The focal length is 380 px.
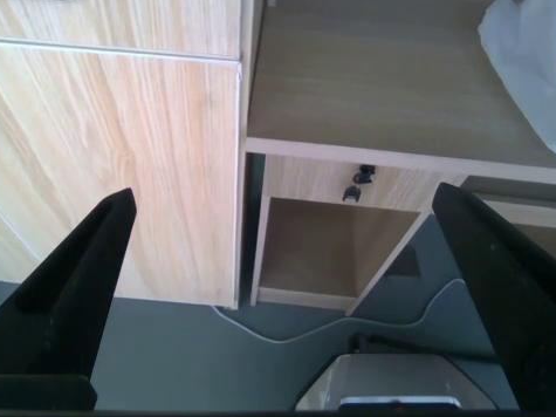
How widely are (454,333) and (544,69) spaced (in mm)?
814

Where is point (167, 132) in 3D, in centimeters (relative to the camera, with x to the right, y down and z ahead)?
(-15.2, -10.2, 51.5)

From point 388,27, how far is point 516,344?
71.4cm

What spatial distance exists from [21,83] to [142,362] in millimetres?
800

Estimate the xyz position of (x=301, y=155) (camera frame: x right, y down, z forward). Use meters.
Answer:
(0.030, -0.072, 0.536)

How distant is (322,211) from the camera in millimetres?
1175

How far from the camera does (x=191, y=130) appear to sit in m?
0.509

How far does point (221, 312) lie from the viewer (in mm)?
1105

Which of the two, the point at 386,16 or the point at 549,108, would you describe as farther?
the point at 386,16

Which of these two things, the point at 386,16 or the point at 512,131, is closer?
the point at 512,131

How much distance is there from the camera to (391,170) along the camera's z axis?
1.871 ft

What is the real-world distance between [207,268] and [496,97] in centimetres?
62.1

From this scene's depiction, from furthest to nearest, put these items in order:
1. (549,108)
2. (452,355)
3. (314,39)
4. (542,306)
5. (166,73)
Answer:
(452,355), (314,39), (549,108), (166,73), (542,306)

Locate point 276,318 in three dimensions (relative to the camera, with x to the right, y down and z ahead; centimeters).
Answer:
(-0.7, 32.0, 111.2)

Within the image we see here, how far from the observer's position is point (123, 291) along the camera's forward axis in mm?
977

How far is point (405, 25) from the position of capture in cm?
71.0

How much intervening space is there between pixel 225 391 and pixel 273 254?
38.5 centimetres

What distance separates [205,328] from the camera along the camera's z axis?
3.528 ft

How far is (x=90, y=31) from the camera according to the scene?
15.69 inches

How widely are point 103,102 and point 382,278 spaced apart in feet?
3.210

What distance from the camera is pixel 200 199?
63.4cm

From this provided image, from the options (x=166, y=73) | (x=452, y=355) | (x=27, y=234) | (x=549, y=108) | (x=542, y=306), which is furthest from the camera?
(x=452, y=355)

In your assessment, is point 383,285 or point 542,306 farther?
point 383,285
